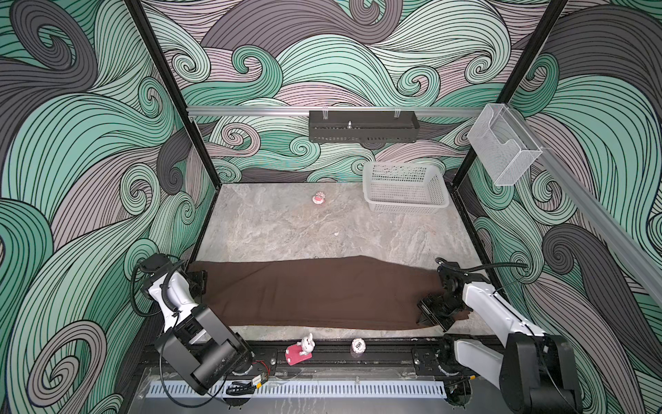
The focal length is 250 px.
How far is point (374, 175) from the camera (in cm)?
124.2
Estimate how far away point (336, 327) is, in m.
0.809
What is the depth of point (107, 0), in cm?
65.9
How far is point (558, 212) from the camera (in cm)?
74.2
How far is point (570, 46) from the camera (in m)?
0.712
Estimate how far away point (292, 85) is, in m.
0.928
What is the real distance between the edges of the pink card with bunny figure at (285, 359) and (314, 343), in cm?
12.5
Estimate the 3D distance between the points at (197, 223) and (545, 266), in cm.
129.8
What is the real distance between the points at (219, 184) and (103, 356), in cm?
79.1
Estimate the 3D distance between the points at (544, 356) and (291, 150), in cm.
103.3
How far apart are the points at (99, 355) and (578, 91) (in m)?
1.436
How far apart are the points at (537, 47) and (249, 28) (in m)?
0.921
